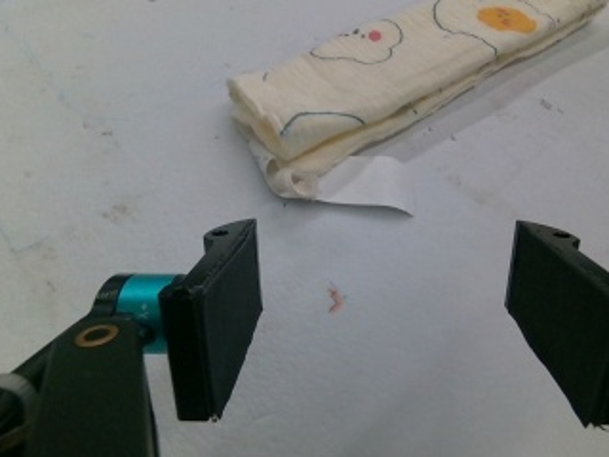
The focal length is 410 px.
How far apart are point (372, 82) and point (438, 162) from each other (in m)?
0.06

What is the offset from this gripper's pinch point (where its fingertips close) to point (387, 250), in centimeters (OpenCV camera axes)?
(1.7, 0.2, 7.2)

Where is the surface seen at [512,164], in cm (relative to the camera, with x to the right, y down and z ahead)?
(11.4, -3.5, 21.5)

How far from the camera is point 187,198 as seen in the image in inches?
7.96

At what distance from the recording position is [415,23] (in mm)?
249

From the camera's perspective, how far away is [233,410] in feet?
0.48

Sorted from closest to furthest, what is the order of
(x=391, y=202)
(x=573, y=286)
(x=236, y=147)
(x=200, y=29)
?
(x=573, y=286) → (x=391, y=202) → (x=236, y=147) → (x=200, y=29)

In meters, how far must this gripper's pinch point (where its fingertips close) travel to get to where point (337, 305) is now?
0.06

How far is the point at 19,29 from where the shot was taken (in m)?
0.29

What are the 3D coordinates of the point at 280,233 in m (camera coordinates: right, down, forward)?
(-0.010, 0.002, 0.190)

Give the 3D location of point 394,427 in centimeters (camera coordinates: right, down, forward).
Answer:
(3.2, 7.0, 14.2)

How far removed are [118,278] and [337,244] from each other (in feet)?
0.37

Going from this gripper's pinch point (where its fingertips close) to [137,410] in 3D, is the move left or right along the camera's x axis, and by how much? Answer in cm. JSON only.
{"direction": "left", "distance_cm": 4.1}

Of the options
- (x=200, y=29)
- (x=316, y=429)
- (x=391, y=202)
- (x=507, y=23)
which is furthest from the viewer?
(x=200, y=29)

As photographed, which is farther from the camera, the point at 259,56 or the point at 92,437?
the point at 259,56

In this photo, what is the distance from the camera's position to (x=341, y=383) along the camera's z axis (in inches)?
5.95

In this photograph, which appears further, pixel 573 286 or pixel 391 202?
pixel 391 202

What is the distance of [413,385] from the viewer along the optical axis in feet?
0.49

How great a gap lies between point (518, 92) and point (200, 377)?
262mm

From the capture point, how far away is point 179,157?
21.8 cm

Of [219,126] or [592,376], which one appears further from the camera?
[219,126]

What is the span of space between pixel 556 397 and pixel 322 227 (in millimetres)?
116

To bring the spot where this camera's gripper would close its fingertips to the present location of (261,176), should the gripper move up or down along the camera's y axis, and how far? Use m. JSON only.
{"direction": "up", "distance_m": 0.034}

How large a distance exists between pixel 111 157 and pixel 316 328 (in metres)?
0.14

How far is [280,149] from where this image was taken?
189 mm

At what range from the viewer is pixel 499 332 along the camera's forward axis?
16.1 centimetres

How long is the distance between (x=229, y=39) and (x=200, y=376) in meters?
0.26
